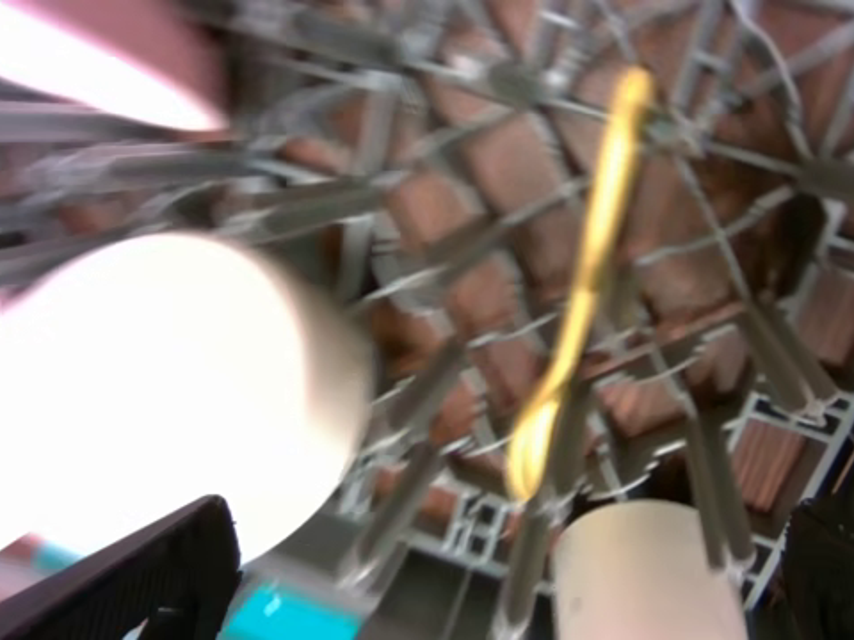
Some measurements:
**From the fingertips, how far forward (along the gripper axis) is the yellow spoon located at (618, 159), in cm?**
roughly 12.8cm

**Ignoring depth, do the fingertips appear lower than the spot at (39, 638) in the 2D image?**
no

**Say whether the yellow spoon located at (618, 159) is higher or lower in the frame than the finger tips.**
higher

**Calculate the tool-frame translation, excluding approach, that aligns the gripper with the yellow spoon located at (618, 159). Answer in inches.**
right: 1.4in, then up: 1.5in

